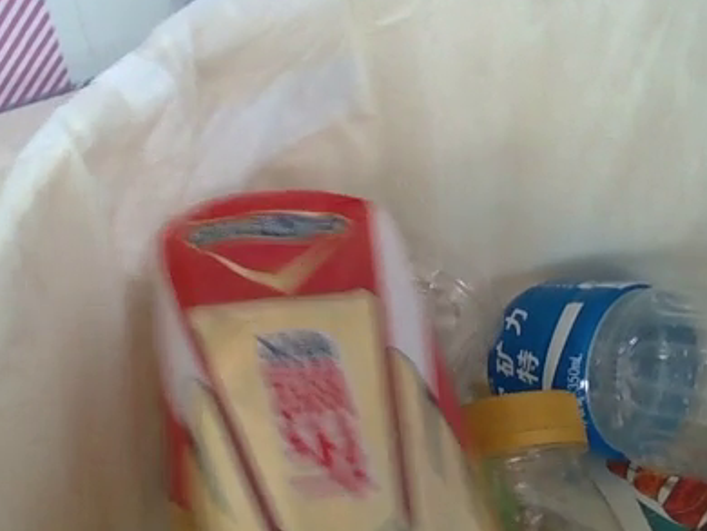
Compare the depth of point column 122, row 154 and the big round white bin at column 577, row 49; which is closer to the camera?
When point column 122, row 154 and the big round white bin at column 577, row 49 are compared by distance to the camera, the closer is point column 122, row 154.
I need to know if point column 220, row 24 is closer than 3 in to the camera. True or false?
false
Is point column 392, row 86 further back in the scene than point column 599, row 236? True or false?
false
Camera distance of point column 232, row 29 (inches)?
Point column 232, row 29 lies at roughly 5.8 in from the camera.
